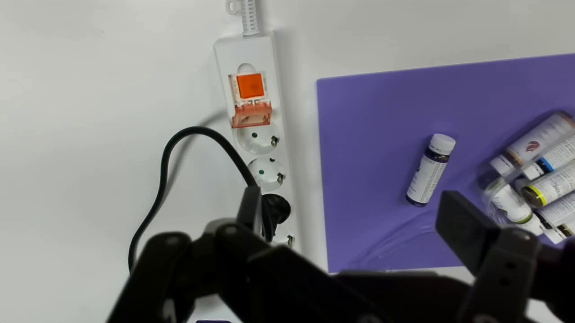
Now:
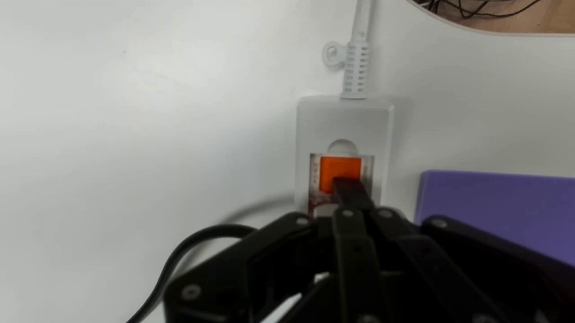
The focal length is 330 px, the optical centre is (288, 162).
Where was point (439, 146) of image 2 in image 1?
[317, 56]
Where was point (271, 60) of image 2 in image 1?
[195, 15]
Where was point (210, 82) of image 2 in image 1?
[159, 36]
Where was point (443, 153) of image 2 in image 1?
[321, 61]
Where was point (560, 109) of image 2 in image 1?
[388, 19]
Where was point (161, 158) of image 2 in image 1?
[140, 94]
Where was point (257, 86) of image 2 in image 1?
[190, 34]
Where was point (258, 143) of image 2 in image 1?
[201, 73]
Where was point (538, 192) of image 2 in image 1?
[386, 77]
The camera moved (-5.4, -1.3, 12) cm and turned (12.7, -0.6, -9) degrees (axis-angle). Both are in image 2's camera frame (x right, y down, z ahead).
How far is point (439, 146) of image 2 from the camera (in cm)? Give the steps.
Same point in image 1: (317, 56)
Lens distortion: small
Corrected for the turn = (317, 56) rotated by (-12.7, 0.6, 9) degrees = (329, 138)
Parallax in x = 329 − 439 = -110 px
Pixels from centre = 329 − 288 = 41 px
Depth = (focal length × move right − pixels from centre × move ahead) / parallax = (330 × (-5.4) − 41 × 12) / (-110) = (-1782 − 492) / (-110) = -2274 / (-110) = 20.7 cm
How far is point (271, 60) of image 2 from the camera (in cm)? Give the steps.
Same point in image 1: (195, 15)
Lens distortion: small
Corrected for the turn = (195, 15) rotated by (-12.7, 0.6, 9) degrees = (222, 85)
Parallax in x = 222 − 271 = -49 px
Pixels from centre = 222 − 288 = -66 px
Depth = (focal length × move right − pixels from centre × move ahead) / parallax = (330 × (-5.4) − (-66) × 12) / (-49) = (-1782 − (-792)) / (-49) = -990 / (-49) = 20.2 cm
